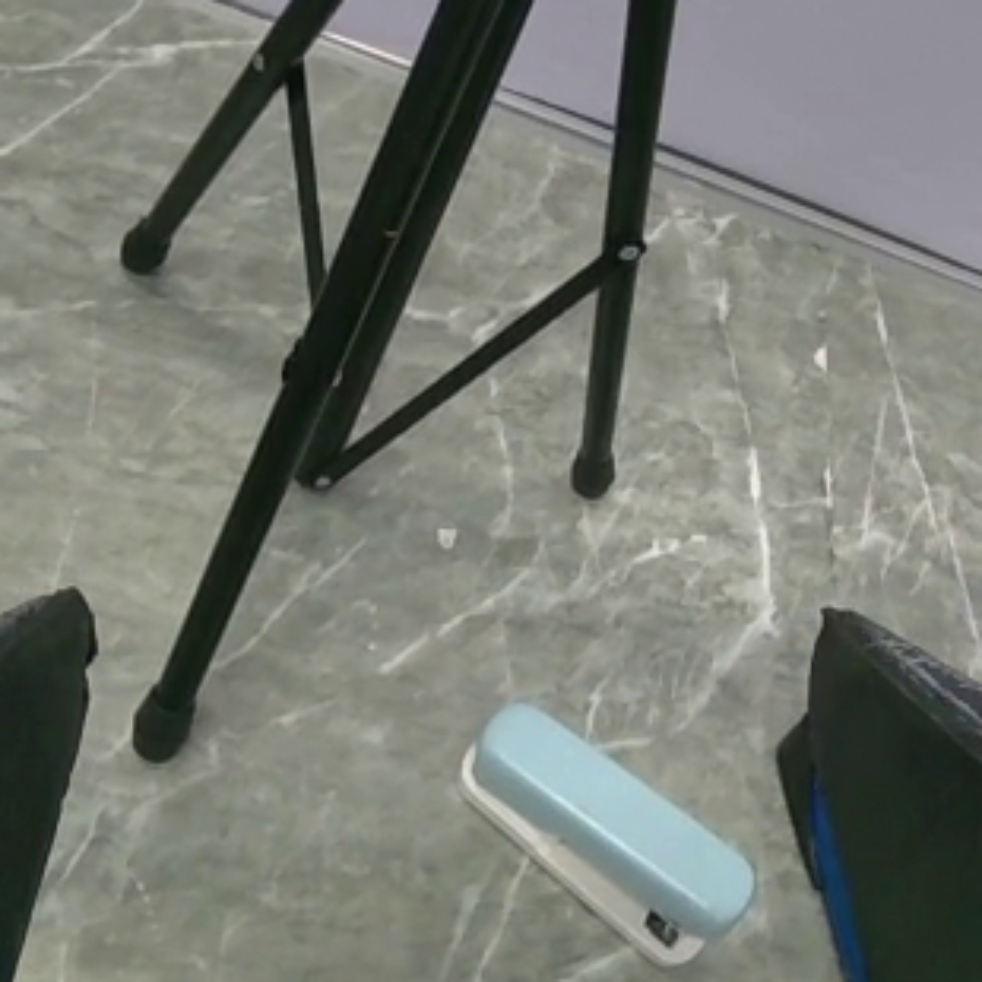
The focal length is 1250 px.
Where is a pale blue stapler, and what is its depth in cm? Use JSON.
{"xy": [609, 837], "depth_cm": 40.8}
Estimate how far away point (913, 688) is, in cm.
11.4
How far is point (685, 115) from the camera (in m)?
0.71
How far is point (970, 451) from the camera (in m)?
0.65
